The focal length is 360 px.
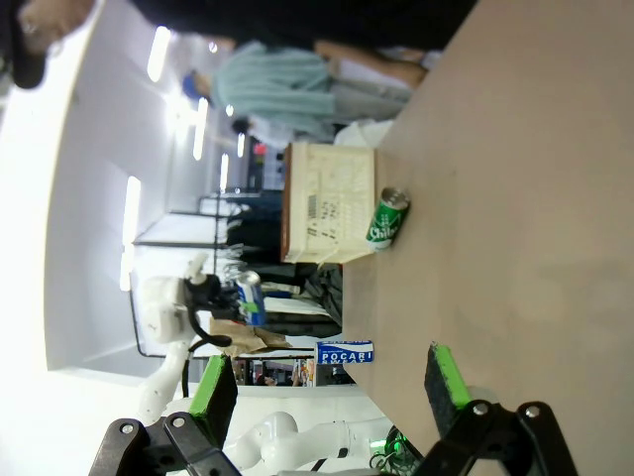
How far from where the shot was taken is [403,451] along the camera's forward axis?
32.18 inches

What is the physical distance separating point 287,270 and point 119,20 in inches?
106.79

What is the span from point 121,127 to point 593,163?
133.30 inches

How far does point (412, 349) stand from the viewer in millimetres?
576

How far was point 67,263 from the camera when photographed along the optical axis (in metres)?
2.144

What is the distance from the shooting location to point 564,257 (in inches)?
9.93

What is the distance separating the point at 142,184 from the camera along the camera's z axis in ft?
10.598

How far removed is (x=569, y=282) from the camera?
0.802ft

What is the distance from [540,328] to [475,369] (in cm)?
12.6

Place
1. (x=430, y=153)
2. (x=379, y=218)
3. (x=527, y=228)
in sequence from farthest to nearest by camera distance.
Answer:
(x=379, y=218), (x=430, y=153), (x=527, y=228)

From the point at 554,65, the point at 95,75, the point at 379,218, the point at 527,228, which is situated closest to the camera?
the point at 554,65

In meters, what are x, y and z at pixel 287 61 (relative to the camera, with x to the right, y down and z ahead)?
(-0.157, -0.930, 1.681)

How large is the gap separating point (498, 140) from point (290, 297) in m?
1.837

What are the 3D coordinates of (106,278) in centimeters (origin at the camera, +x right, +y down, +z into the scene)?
(-173.6, 27.4, 260.7)

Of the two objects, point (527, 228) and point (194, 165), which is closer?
point (527, 228)

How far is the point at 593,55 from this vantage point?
19.7 centimetres

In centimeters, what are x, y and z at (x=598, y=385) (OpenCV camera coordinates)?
(20.7, 10.4, 19.6)

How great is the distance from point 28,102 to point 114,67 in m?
1.041

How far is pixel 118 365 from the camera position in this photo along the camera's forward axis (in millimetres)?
2494

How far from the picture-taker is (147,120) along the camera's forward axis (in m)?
3.246

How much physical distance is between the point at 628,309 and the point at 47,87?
2869mm

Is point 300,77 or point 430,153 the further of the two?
point 300,77

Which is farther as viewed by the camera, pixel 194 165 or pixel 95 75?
pixel 194 165
